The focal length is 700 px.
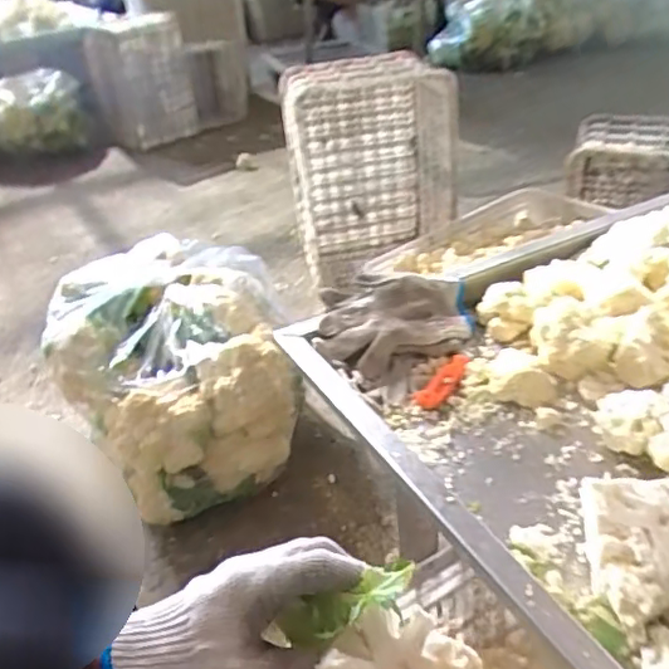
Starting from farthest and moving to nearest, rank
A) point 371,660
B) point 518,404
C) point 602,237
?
point 602,237 > point 518,404 > point 371,660

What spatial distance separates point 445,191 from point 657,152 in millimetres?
523

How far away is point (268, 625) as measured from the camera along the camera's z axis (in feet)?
1.359

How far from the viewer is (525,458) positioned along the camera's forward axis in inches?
27.59

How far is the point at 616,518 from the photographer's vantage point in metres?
0.538

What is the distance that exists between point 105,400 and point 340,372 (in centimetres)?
51.6

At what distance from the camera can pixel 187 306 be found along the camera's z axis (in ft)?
3.959

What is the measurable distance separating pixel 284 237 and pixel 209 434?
1.145 meters

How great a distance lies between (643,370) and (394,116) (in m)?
1.423

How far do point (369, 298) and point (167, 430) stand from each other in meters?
0.453

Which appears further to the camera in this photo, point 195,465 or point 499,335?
point 195,465

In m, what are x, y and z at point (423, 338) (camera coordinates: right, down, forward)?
(0.106, 0.005, 0.840)

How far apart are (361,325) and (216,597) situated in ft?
1.505

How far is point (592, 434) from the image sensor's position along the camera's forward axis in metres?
0.724

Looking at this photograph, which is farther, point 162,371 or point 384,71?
point 384,71

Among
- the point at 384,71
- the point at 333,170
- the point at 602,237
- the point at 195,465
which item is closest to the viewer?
the point at 602,237

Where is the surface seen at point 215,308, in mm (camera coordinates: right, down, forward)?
(-198, -43, 1173)

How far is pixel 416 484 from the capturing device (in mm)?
605

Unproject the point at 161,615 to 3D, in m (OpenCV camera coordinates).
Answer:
(-0.105, 0.170, 0.427)

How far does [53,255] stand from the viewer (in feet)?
8.072

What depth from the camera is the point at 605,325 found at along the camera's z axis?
0.840 m

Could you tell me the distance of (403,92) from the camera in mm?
1919

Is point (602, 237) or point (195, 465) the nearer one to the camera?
point (602, 237)
